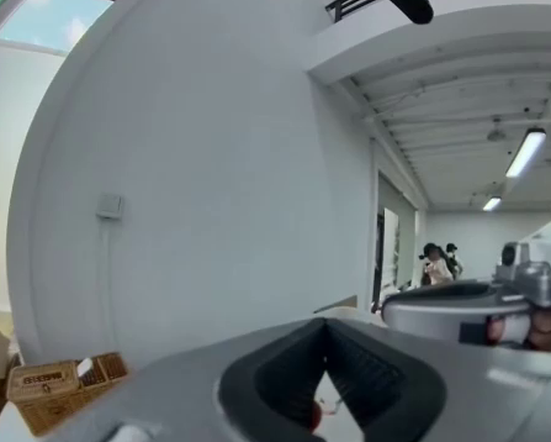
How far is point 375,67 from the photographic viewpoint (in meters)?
1.136

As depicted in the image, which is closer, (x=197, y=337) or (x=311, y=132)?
(x=197, y=337)

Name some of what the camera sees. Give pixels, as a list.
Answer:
- basket (58, 390)

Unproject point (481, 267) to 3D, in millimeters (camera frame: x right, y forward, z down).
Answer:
(5013, 2780, 1135)

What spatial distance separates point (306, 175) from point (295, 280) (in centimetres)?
65.4

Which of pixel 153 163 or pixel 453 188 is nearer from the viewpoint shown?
pixel 153 163

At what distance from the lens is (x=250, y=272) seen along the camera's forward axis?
2.925 ft

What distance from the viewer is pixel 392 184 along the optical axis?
8.723 ft

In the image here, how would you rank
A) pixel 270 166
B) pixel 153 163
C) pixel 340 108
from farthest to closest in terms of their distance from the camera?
pixel 340 108 → pixel 270 166 → pixel 153 163

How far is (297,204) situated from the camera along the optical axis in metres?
1.100

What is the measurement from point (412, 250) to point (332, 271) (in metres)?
4.091

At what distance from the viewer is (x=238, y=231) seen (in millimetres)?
858

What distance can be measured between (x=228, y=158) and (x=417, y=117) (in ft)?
6.642

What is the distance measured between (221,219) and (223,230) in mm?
49

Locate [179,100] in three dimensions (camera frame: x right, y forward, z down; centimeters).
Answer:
(-40.8, 67.4, -48.4)

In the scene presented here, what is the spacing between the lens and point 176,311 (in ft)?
2.198

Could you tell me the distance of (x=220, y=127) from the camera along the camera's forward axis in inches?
31.23

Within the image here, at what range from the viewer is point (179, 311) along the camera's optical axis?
2.216 feet
